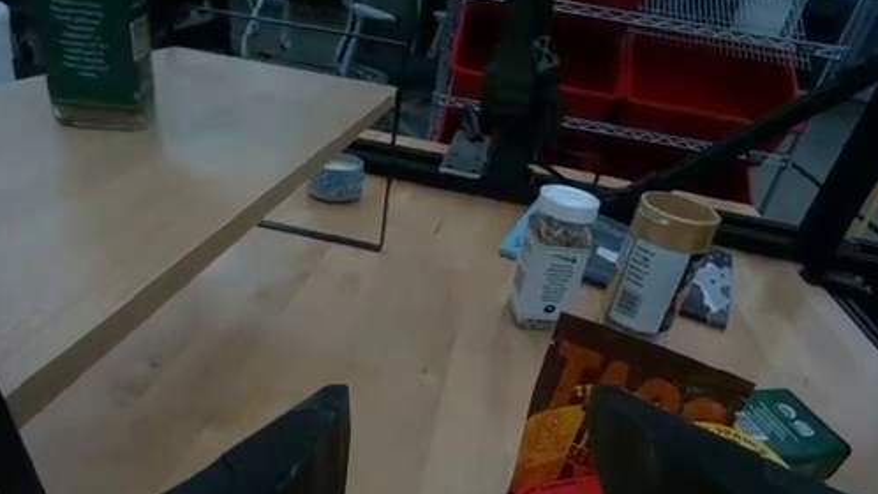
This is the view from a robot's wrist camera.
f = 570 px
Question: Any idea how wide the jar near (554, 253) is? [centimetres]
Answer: 4.9 cm

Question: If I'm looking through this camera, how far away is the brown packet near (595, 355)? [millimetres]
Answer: 244 mm

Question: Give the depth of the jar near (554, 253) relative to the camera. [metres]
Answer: 0.423 m

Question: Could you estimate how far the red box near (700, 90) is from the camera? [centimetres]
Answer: 184.6 cm

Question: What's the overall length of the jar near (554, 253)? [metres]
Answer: 0.113 m

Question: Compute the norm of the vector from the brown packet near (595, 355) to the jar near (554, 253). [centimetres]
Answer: 19.1 cm

